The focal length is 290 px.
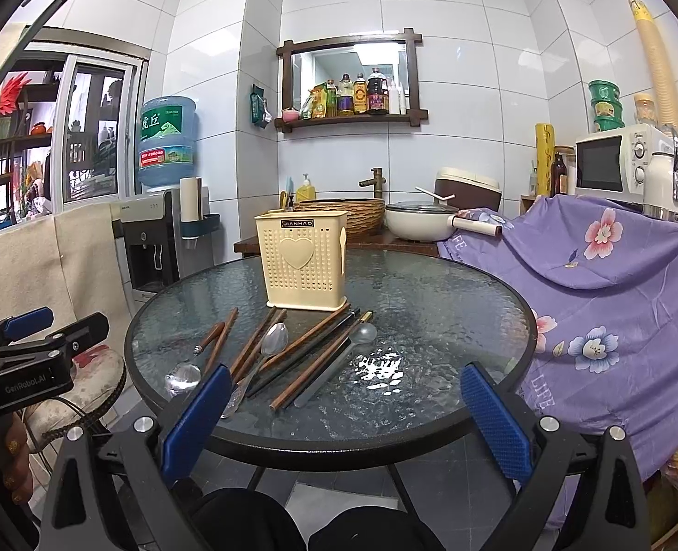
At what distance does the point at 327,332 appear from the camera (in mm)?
394

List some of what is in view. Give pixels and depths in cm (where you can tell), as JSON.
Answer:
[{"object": "pot", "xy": [419, 221], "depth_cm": 94.4}, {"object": "round glass table", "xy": [437, 307]}, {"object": "steel ladle", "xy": [183, 376], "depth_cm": 27.0}, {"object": "steel spoon", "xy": [274, 339], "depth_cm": 34.2}, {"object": "cream perforated utensil holder", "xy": [304, 261], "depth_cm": 44.5}, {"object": "clear spoon", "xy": [361, 337]}]

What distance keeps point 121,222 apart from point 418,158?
1.419 m

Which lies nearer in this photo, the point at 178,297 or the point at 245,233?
the point at 178,297

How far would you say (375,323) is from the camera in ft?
1.371

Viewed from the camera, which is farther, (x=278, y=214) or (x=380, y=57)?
(x=380, y=57)

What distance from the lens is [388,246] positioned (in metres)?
0.975

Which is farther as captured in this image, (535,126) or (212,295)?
(535,126)

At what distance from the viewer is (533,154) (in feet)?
3.674

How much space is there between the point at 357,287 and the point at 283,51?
57.79 inches

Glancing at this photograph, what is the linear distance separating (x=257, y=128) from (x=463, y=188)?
0.975 meters

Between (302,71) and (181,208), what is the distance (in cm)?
100.4

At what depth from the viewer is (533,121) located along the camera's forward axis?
1.059 meters

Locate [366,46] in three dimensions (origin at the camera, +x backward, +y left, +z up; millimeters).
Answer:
(-1146, -138, 1224)

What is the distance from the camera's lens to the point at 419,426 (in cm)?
21.6

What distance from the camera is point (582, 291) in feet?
1.763

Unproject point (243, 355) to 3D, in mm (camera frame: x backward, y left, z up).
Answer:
(-327, 118, -98)

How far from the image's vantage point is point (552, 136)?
0.913 metres
